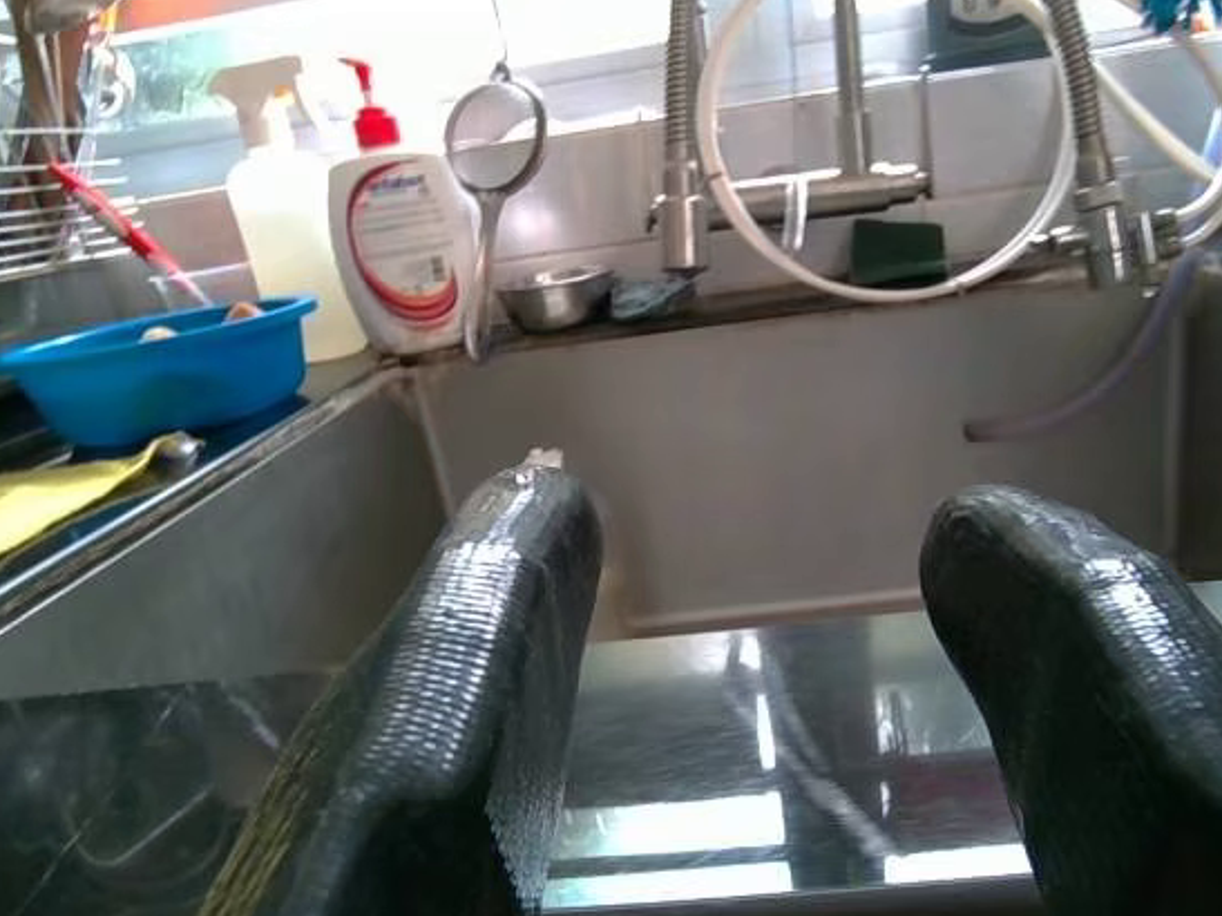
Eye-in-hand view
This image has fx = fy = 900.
dist the smaller steel bowl at (548, 302) to the bottle at (280, 182)	0.198 metres
required jaw opening for the smaller steel bowl	0.039 metres
estimated depth of the bottle at (280, 182)	0.600 metres
the smaller steel bowl length	0.070 metres
